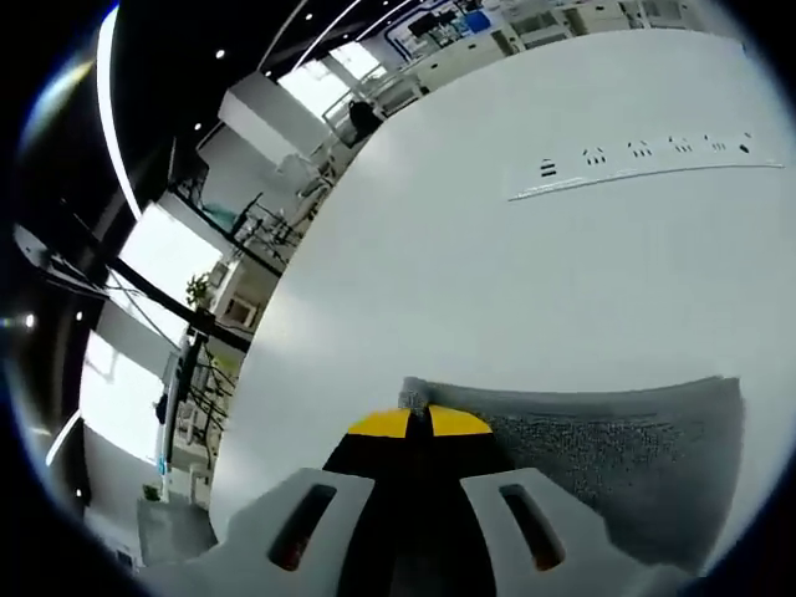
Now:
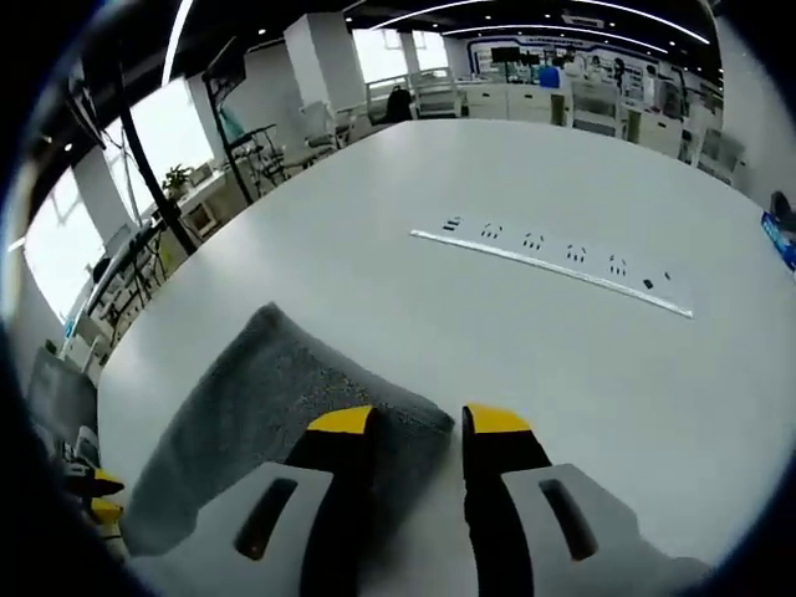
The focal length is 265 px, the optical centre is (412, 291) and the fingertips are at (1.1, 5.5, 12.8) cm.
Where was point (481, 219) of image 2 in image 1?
[574, 150]
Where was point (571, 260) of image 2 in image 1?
[682, 153]
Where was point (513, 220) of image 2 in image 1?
[600, 138]
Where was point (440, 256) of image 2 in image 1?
[567, 205]
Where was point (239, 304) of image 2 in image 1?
[328, 375]
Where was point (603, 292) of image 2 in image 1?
[724, 172]
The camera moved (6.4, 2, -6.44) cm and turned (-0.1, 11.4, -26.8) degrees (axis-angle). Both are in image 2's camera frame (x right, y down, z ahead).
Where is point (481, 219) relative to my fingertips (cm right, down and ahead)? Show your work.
Match in image 1: (574, 150)
Lens distortion: too large to triangulate
Depth by eye ≈ 26.1 cm
Right of the camera ≈ 7.2 cm
Down from the camera ≈ -7.5 cm
From the fingertips = (right, down, depth) − fingertips = (7.2, -7.5, 26.1) − (1.1, 5.5, 12.8) = (6.1, -13.0, 13.3) cm
Would the fingertips close on that exact spot? no
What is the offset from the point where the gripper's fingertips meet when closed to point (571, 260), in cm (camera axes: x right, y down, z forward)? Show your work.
Match in image 1: (682, 153)
Lens distortion: too large to triangulate
Depth by eye ≈ 19.6 cm
Right of the camera ≈ 13.6 cm
Down from the camera ≈ -2.6 cm
From the fingertips = (right, down, depth) − fingertips = (13.6, -2.6, 19.6) − (1.1, 5.5, 12.8) = (12.5, -8.1, 6.8) cm
Would the fingertips close on that exact spot? no
